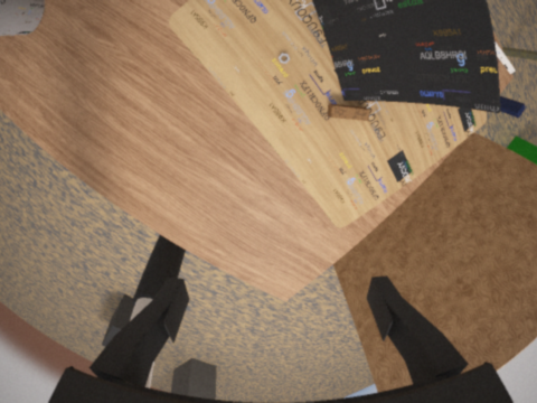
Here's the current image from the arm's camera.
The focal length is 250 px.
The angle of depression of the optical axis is 60 deg.
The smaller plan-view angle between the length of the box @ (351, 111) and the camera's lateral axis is 2 deg.
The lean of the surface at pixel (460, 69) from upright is 27 deg.
